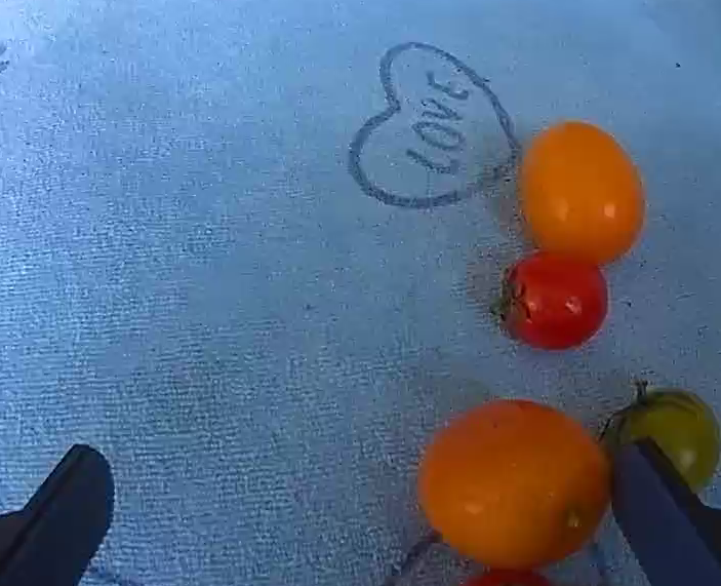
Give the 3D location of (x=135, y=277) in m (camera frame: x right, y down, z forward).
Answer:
(-0.062, -0.004, 0.167)

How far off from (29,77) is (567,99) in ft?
0.68

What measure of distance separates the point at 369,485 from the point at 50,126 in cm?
15.9

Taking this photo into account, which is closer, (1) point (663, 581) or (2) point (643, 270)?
(1) point (663, 581)

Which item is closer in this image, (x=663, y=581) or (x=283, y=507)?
(x=663, y=581)

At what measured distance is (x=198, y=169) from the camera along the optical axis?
190mm

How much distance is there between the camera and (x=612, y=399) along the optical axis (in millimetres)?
158

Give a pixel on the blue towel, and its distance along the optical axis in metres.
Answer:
[123, 207], 0.179 metres

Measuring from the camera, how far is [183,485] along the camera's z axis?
13.9 cm

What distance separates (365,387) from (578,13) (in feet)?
0.67

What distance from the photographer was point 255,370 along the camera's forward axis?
15.6 cm

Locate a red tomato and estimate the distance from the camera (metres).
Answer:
(554, 300), 0.152 metres

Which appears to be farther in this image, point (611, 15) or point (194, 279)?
point (611, 15)

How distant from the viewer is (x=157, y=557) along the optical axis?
0.13 meters

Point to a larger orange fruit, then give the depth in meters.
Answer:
(513, 481), 0.110 meters

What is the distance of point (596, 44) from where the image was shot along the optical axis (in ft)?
0.80

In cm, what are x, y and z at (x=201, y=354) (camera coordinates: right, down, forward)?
(-4.0, 1.6, 15.7)

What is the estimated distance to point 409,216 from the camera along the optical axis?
0.19m

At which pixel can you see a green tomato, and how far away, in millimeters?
(674, 430), 127 millimeters

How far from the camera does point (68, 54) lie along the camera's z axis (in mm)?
216

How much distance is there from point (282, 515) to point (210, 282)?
0.07 m
